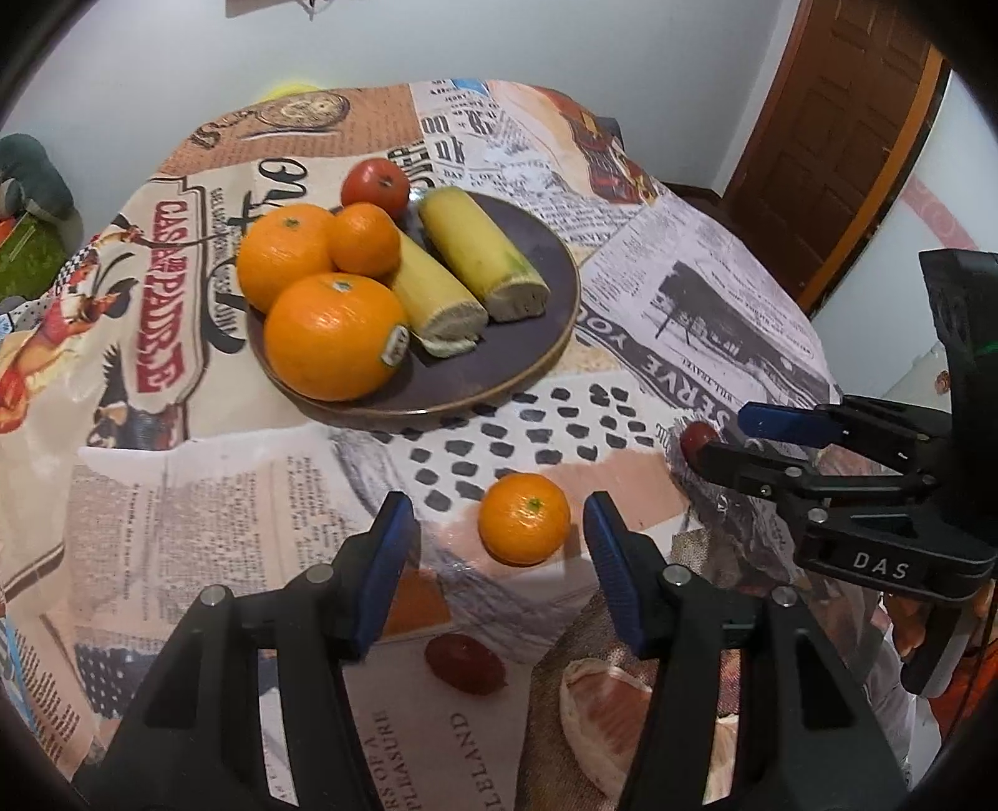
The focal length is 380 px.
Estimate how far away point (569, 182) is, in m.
0.337
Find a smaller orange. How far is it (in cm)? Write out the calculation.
Position in the image: (524, 516)
Endpoints: (478, 519), (570, 519)
Size in the image = 570 − 478 = 92 px
True size ≈ 3.3 cm
Depth = focal length × true size ÷ size in the image = 380 × 3.3 ÷ 92 = 13.6 cm
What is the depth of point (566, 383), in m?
0.191
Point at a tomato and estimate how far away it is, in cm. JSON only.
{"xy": [375, 181], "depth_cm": 20.4}
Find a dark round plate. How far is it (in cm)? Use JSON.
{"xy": [511, 356], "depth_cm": 18.3}
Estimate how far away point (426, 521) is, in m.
0.144
